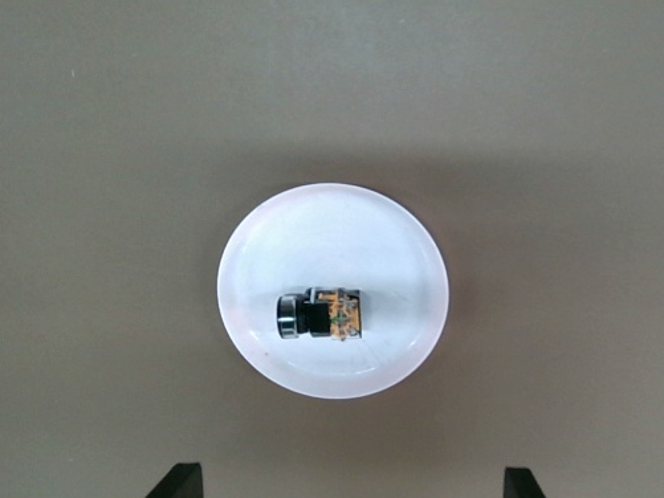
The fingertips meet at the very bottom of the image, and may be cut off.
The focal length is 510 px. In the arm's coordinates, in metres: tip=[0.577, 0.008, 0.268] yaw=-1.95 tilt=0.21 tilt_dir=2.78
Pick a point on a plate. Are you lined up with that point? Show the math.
Plate: pixel (388, 252)
Going straight down, the gripper lands at: (373, 259)
Gap right in the picture ≈ 0.013 m
Gap up in the picture ≈ 0.006 m
Picture right, in the arm's axes = (cos(yaw), sin(yaw)) = (cos(-1.95), sin(-1.95)) = (-0.370, -0.929)
Picture up, in the arm's axes = (-sin(yaw), cos(yaw)) = (0.929, -0.370)
Move = gap right × picture right + gap up × picture up = 0.013 × (-0.370, -0.929) + 0.006 × (0.929, -0.370) = (0.001, -0.014) m
Target = tip + move = (0.577, 0.008) + (0.001, -0.014) = (0.578, -0.006) m
Length of the move = √(0.001² + (-0.014)²) = 0.014 m
Lined up (within 0.02 m)? 0.014 < 0.02, so yes
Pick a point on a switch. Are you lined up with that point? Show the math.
Switch: pixel (321, 315)
Going straight down, the gripper lands at: (373, 259)
Gap right in the picture ≈ -0.041 m
Gap up in the picture ≈ -0.038 m
Picture right, in the arm's axes = (cos(yaw), sin(yaw)) = (cos(-1.95), sin(-1.95)) = (-0.370, -0.929)
Picture up, in the arm's axes = (-sin(yaw), cos(yaw)) = (0.929, -0.370)
Move = gap right × picture right + gap up × picture up = -0.041 × (-0.370, -0.929) + (-0.038) × (0.929, -0.370) = (-0.020, 0.052) m
Target = tip + move = (0.577, 0.008) + (-0.020, 0.052) = (0.557, 0.060) m
Length of the move = √((-0.020)² + 0.052²) = 0.056 m
Lined up (within 0.02 m)? 0.056 ≥ 0.02, so no
